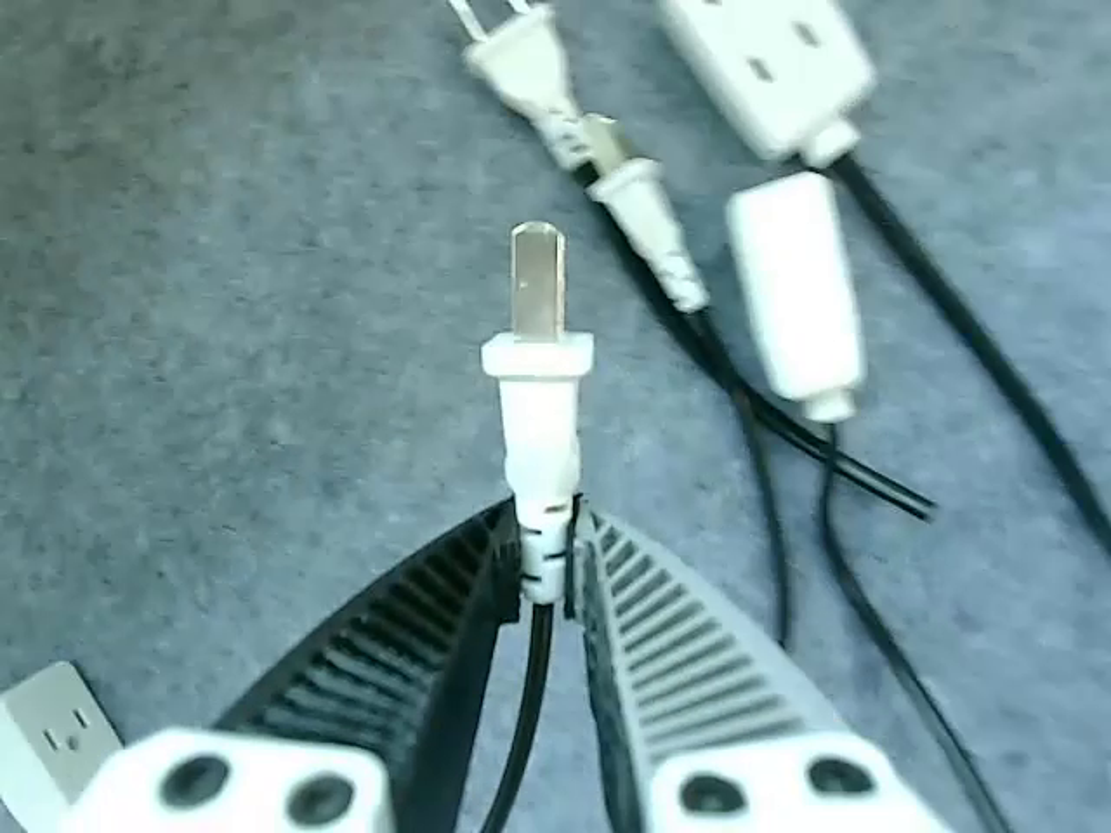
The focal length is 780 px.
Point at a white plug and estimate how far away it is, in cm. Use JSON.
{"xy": [785, 229], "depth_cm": 17.3}
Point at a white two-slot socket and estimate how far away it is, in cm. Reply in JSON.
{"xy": [56, 729], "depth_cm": 23.9}
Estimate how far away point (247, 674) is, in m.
0.244
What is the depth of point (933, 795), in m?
0.209
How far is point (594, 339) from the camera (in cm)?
21.1
